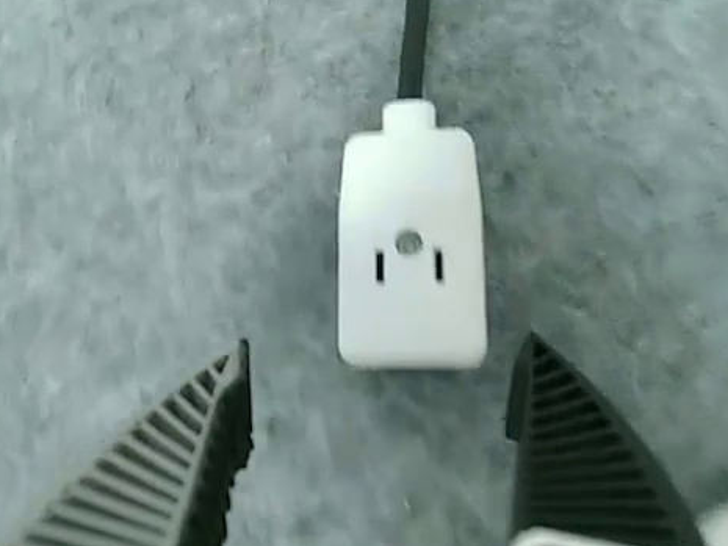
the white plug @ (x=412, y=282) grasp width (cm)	2.9
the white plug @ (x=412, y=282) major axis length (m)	0.056
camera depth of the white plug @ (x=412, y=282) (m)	0.142
